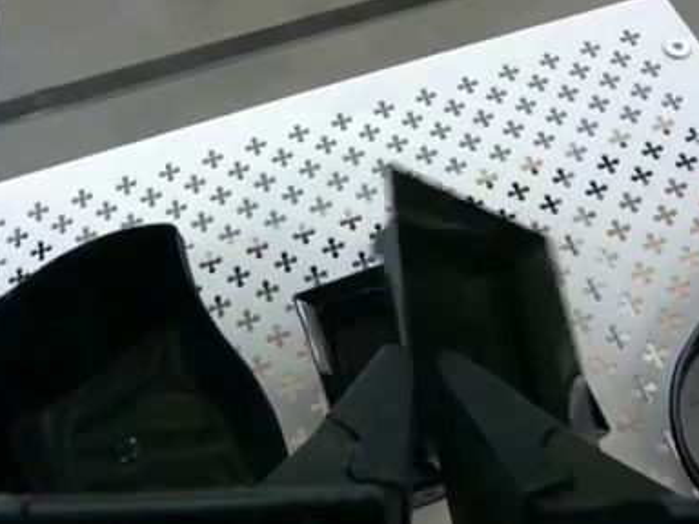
What is the depth value of the platform at column 552, row 110? Roughly is fine. 21 centimeters.
Where along the depth axis is the glossy black square plate at column 474, row 312, counting from the camera? Roughly is fine. 15 centimeters.
In this picture, how far from the camera is the surface at column 468, row 97? Roughly is fine. 21 centimeters.
If I'm looking through this camera, how far away is the surface at column 676, row 57? Roughly is fine. 21 centimeters.
What distance separates the platform at column 552, row 110 from the glossy black square plate at column 474, row 312? Roughly is fine. 10 centimeters.
